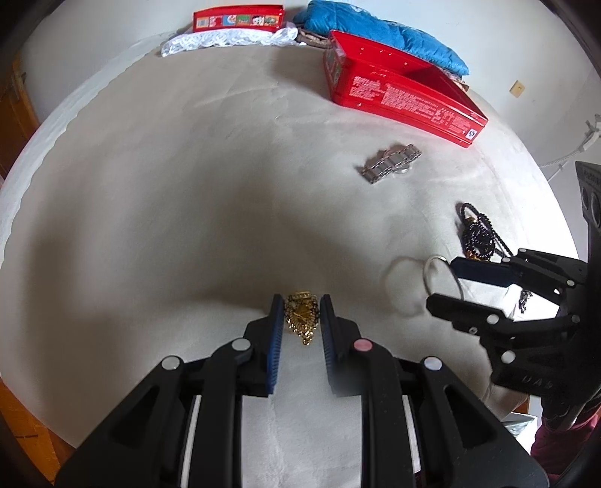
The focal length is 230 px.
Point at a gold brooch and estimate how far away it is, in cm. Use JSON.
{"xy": [301, 314], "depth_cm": 12.1}
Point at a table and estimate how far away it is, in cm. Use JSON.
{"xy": [150, 169], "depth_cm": 16.7}
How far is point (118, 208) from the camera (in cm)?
14.6
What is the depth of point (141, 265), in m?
0.132
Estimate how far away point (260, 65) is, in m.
0.286
